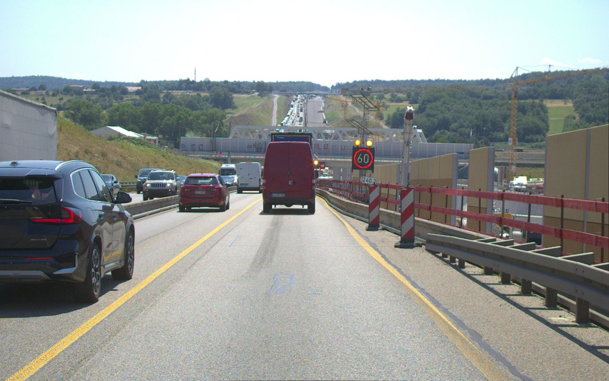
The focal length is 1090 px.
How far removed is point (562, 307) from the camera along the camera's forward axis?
12268mm

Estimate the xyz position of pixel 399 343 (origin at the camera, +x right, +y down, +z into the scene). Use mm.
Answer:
(857, 1377, 9601)

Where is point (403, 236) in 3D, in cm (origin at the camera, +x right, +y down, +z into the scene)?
(237, 117, 2552)

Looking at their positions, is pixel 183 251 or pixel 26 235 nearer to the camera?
pixel 26 235

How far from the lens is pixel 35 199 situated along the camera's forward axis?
1105 cm

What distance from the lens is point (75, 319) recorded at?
433 inches

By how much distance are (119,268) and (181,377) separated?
5887 millimetres

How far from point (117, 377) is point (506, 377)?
9.42 ft

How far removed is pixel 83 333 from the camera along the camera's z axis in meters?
10.1

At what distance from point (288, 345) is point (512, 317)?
3005 mm

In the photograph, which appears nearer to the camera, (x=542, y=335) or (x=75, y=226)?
(x=542, y=335)

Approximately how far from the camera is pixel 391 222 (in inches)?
1163

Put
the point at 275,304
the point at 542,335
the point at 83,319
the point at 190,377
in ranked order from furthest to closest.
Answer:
1. the point at 275,304
2. the point at 83,319
3. the point at 542,335
4. the point at 190,377

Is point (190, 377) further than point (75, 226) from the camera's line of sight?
No

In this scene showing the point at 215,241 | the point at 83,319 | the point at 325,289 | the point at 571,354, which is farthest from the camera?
the point at 215,241

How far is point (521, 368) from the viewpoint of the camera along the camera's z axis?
28.0 feet

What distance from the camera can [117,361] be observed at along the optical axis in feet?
28.6

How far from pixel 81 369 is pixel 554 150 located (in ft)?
89.7

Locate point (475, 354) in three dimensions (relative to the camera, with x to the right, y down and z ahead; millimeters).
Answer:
(1469, 1406, 9199)

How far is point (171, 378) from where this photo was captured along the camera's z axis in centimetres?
796

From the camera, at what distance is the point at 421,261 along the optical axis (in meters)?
18.5

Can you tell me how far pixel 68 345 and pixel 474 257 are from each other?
8044 mm

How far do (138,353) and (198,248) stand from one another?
11956mm
